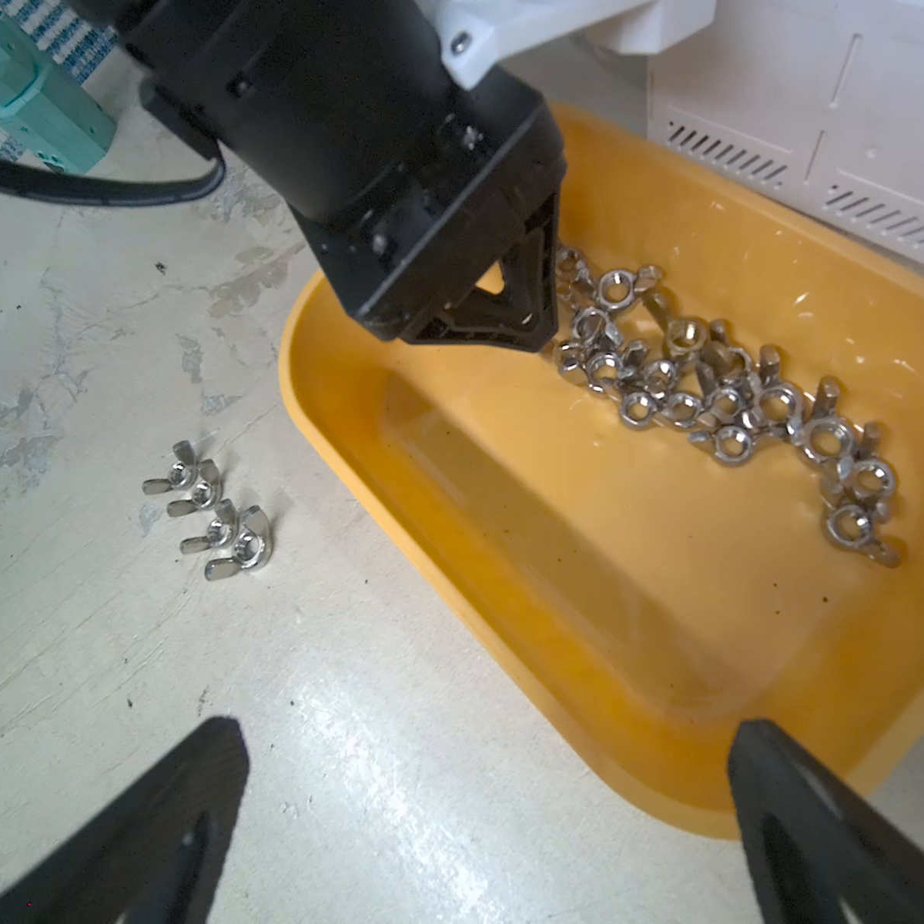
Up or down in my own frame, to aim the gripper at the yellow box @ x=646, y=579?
down

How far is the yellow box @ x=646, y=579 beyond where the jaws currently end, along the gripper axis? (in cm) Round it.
about 11 centimeters

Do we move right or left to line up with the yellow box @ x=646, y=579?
right

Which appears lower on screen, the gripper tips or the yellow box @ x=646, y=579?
the gripper tips

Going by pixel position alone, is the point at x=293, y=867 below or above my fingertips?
below

